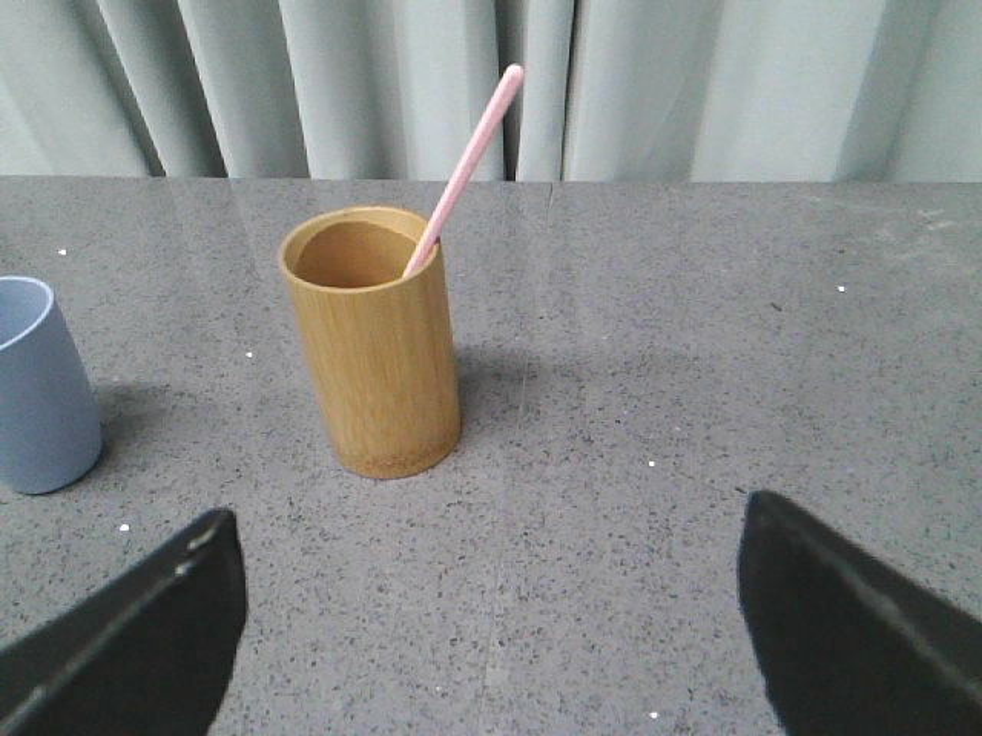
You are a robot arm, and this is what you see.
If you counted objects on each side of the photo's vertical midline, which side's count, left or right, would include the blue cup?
left
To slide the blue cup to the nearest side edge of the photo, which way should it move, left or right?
left
